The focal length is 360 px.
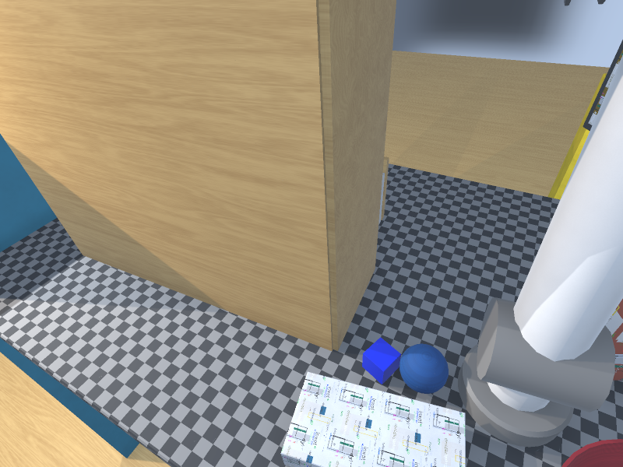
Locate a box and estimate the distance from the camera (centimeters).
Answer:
(370,429), 38.0 centimeters

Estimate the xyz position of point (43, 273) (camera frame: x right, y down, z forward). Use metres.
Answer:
(-0.478, 0.072, 0.641)

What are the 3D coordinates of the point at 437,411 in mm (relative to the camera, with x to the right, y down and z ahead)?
(136, 193, 389)

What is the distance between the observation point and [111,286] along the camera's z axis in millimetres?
606

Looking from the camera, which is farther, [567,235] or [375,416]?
[375,416]

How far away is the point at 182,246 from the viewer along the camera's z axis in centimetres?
48.7

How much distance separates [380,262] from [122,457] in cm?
115.4

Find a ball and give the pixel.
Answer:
[424, 368]

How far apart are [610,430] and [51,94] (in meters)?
0.724

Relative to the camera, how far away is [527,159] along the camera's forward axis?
2383 mm

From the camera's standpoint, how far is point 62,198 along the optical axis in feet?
1.825

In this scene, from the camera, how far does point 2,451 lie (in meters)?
1.215

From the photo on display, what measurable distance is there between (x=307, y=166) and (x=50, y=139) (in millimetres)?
372

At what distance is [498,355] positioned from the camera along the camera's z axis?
339mm

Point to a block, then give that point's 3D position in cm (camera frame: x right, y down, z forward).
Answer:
(381, 360), at (8.5, 15.6, 44.0)

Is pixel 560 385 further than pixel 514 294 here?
No

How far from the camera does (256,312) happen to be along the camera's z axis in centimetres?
51.5

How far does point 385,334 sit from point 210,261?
0.861 feet

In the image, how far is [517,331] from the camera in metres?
0.338

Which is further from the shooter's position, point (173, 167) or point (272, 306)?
point (272, 306)
